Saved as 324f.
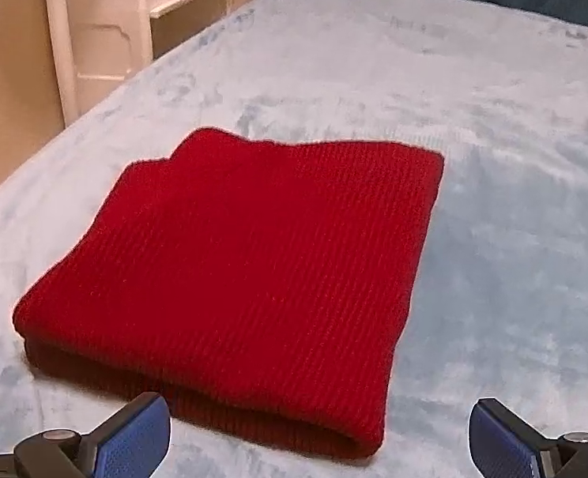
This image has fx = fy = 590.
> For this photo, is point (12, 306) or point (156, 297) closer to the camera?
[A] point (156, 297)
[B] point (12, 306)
A
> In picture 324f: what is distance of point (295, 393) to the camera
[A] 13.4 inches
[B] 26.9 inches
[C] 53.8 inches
A
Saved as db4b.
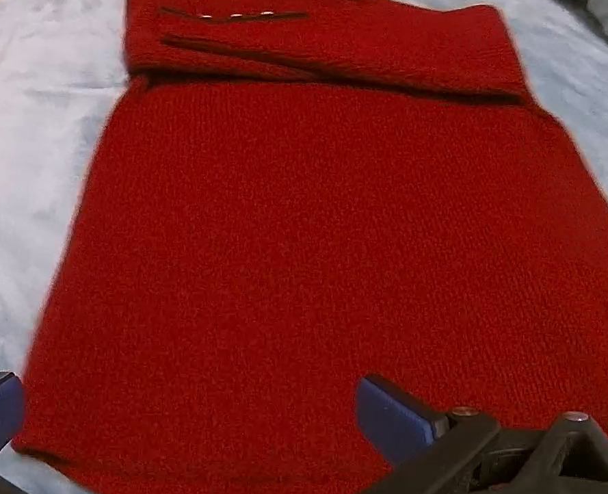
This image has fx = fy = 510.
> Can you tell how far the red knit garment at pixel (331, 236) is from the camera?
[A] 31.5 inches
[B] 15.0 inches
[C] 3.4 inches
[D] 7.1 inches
B
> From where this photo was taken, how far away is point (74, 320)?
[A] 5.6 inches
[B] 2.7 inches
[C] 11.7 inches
C
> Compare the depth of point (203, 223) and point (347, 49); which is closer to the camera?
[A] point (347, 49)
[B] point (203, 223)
B
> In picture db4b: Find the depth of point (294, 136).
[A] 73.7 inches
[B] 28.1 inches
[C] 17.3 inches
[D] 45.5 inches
C
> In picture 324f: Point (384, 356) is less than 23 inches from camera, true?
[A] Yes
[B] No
A
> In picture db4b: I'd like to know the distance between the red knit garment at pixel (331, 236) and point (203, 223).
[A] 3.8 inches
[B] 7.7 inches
A
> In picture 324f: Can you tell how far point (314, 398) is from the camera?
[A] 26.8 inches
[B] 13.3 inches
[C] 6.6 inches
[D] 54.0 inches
B
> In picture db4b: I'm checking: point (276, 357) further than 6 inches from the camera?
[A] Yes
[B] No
A
